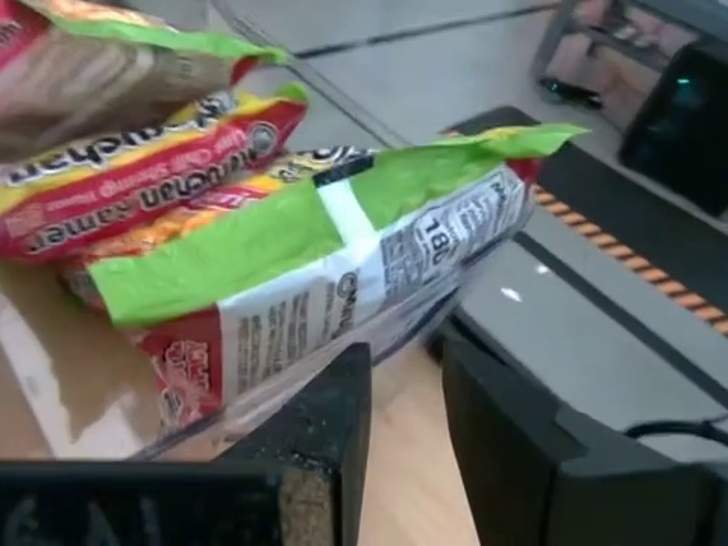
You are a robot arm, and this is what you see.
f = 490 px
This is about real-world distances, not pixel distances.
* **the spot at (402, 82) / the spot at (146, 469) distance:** 235 cm
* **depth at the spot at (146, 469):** 3 cm
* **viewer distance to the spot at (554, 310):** 143 cm
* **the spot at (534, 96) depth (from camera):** 234 cm
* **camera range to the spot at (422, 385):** 22 cm
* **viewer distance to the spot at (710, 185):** 188 cm
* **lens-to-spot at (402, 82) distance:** 221 cm
